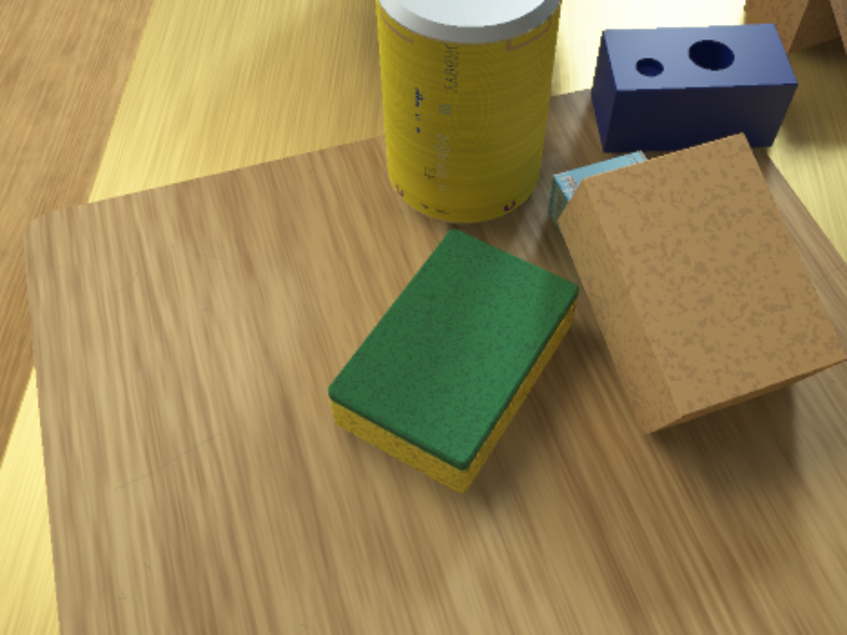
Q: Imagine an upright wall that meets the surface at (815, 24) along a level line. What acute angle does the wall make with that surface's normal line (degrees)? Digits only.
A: 90
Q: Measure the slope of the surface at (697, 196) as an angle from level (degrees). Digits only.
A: 19
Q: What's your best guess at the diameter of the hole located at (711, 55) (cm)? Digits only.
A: 2
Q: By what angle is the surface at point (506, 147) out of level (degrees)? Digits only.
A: 90
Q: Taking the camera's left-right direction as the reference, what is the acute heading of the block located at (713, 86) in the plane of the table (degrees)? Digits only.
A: 2
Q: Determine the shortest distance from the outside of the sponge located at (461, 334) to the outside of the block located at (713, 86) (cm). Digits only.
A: 10
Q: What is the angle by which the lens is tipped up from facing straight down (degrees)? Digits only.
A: 35
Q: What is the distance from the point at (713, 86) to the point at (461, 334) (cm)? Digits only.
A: 18
